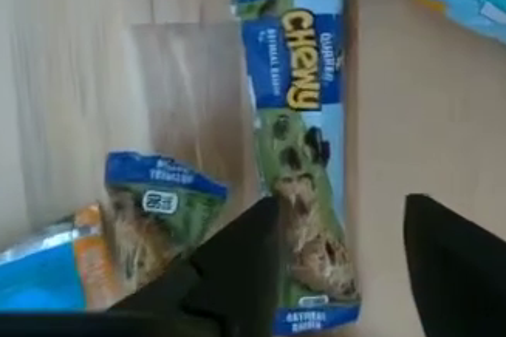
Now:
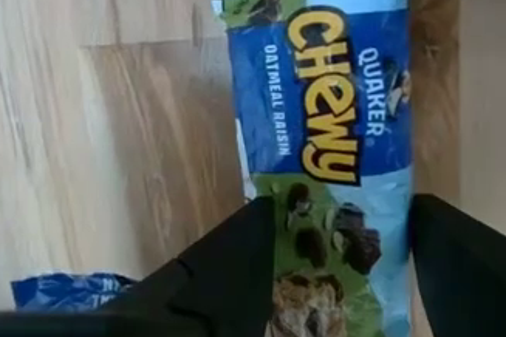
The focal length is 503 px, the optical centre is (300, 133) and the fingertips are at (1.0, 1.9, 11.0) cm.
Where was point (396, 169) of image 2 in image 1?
[338, 102]
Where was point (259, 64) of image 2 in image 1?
[262, 40]
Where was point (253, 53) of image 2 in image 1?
[258, 34]
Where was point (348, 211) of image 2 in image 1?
[312, 132]
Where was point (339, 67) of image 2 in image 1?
[310, 42]
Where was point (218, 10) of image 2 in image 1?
[235, 10]
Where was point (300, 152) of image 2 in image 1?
[286, 92]
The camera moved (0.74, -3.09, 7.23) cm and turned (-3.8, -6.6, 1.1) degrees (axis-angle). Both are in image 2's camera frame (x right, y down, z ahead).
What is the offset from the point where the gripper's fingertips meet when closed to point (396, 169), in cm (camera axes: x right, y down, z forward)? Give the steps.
Match in image 1: (338, 102)
Lens distortion: small
With the camera's turn undone = (338, 102) rotated by (3.8, 6.6, -1.1) degrees = (397, 66)
Disparity in y = 66 − 169 = -103 px
Pixels from centre = 66 − 133 = -67 px
Depth = (focal length × move down − pixels from centre × move ahead) ÷ disparity = (503 × (-3.09) − (-67) × 7.23) ÷ (-103) = (-1554.27 − (-484.41)) ÷ (-103) = -1069.86 ÷ (-103) = 10.4 cm
Right of the camera = (x − centre x) × depth ÷ focal length = (396 − 300) × 10.4 ÷ 503 = 2.0 cm
Down from the camera = (y − centre y) × depth ÷ focal length = (169 − 133) × 10.4 ÷ 503 = 0.7 cm
From the fingertips = (right, down, depth) − fingertips = (2.0, 0.7, 10.4) − (1.0, 1.9, 11.0) = (1.0, -1.2, -0.6) cm
Between the fingers? maybe
